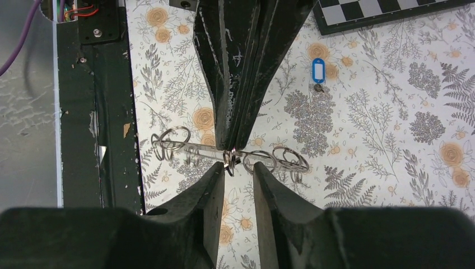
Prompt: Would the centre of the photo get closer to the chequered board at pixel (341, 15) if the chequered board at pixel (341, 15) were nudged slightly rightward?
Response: no

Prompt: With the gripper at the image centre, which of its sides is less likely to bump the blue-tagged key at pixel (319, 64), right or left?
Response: left

